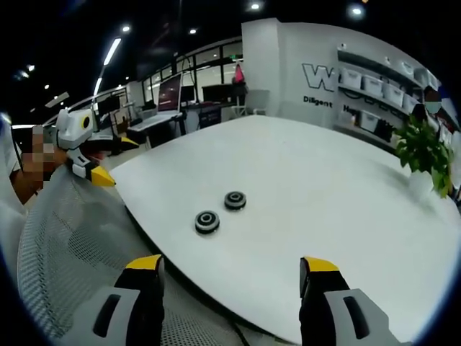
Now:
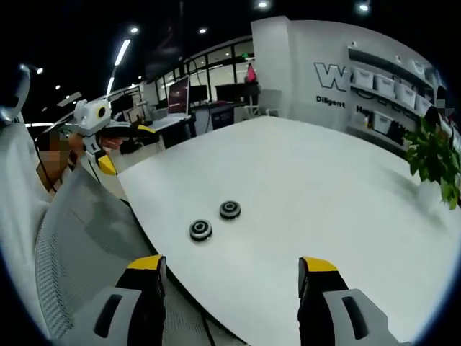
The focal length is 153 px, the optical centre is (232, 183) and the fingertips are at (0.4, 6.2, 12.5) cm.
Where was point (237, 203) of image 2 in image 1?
[242, 194]
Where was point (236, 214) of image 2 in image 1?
[242, 204]
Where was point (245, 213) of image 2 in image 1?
[250, 203]
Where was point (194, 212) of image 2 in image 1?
[195, 205]
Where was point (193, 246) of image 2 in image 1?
[199, 239]
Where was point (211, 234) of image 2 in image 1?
[218, 226]
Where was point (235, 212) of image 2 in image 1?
[241, 202]
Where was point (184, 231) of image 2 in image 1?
[189, 223]
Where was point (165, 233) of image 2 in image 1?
[166, 229]
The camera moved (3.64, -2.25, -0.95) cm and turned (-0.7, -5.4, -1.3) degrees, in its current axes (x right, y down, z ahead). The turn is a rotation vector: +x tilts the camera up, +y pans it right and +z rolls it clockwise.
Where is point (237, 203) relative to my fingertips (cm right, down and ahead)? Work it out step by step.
Match in image 1: (242, 194)
Lens distortion: small
Without the rotation = (242, 194) rotated by (0.7, 5.4, 1.3) degrees = (256, 193)
Shift in x = 256 - 237 = 19 px
Pixels from centre = 256 - 232 = 24 px
Depth = (focal length * move right - pixels from centre * move ahead) / shift = (153 * 3.64 - 24 * (-0.95)) / 19 = (556.92 - (-22.8)) / 19 = 579.72 / 19 = 30.5 cm
Right of the camera = (x - centre x) * depth / focal length = (237 - 232) * 30.5 / 153 = 1.0 cm
Down from the camera = (y - centre y) * depth / focal length = (203 - 183) * 30.5 / 153 = 4.0 cm
From the fingertips = (right, down, depth) - fingertips = (1.0, 4.0, 30.5) - (0.4, 6.2, 12.5) = (0.6, -2.2, 18.0) cm
Between the fingers? no
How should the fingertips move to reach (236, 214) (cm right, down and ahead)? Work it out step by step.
Match in image 1: (242, 204)
Lens distortion: small
Without the rotation = (242, 204) rotated by (0.7, 5.4, 1.3) degrees = (256, 203)
Shift in x = 256 - 236 = 20 px
Pixels from centre = 256 - 232 = 24 px
Depth = (focal length * move right - pixels from centre * move ahead) / shift = (153 * 3.64 - 24 * (-0.95)) / 20 = (556.92 - (-22.8)) / 20 = 579.72 / 20 = 29.0 cm
Right of the camera = (x - centre x) * depth / focal length = (236 - 232) * 29.0 / 153 = 0.8 cm
Down from the camera = (y - centre y) * depth / focal length = (214 - 183) * 29.0 / 153 = 5.9 cm
From the fingertips = (right, down, depth) - fingertips = (0.8, 5.9, 29.0) - (0.4, 6.2, 12.5) = (0.4, -0.3, 16.5) cm
Between the fingers? no
